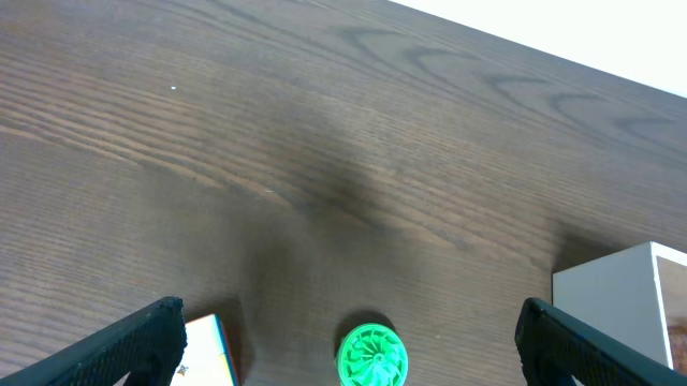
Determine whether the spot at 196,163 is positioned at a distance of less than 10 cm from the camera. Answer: no
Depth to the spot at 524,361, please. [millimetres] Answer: approx. 92 mm
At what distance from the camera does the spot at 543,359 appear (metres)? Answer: approx. 0.083 m
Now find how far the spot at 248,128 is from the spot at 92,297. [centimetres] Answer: approx. 19.2 cm
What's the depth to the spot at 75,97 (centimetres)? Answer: approx. 32.3 cm
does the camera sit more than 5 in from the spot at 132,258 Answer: yes
